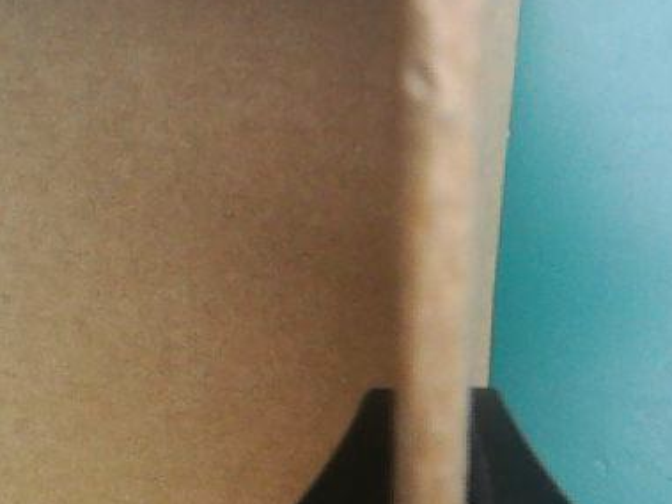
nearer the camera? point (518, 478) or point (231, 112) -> Point (518, 478)
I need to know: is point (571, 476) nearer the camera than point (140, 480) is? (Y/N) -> N
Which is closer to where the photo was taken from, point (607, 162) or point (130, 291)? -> Point (130, 291)
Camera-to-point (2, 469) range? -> 19.4 cm
